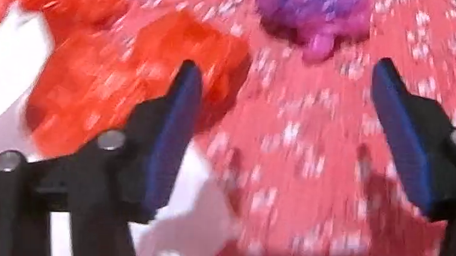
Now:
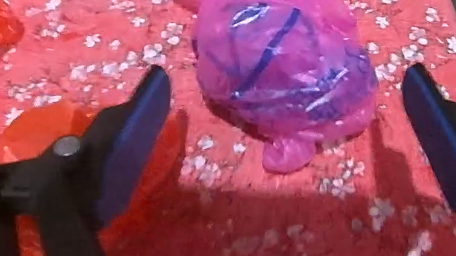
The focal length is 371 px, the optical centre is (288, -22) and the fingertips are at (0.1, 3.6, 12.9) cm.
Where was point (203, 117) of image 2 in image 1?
[263, 37]
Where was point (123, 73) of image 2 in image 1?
[207, 20]
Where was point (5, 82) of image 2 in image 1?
[119, 37]
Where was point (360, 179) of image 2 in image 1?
[367, 68]
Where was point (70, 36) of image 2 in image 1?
[165, 5]
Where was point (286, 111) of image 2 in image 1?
[312, 9]
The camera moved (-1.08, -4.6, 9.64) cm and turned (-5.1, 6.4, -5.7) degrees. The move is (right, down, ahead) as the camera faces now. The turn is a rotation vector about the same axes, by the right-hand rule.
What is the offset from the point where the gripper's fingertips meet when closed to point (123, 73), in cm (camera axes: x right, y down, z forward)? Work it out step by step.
Match in image 1: (207, 20)
Lens distortion: too large to triangulate
Depth by eye ≈ 16.1 cm
Right of the camera ≈ -7.9 cm
Down from the camera ≈ 4.6 cm
Offset = (right, down, depth) − fingertips = (-7.9, 4.6, 16.1) − (0.1, 3.6, 12.9) = (-8.0, 1.0, 3.2) cm
If I closed now, would that point be between the fingertips? no
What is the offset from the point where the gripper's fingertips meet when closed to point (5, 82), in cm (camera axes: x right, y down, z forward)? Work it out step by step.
Match in image 1: (119, 37)
Lens distortion: too large to triangulate
Depth by eye ≈ 14.2 cm
Right of the camera ≈ -14.4 cm
Down from the camera ≈ 5.3 cm
Offset = (right, down, depth) − fingertips = (-14.4, 5.3, 14.2) − (0.1, 3.6, 12.9) = (-14.5, 1.7, 1.3) cm
If I closed now, would that point be between the fingertips? no
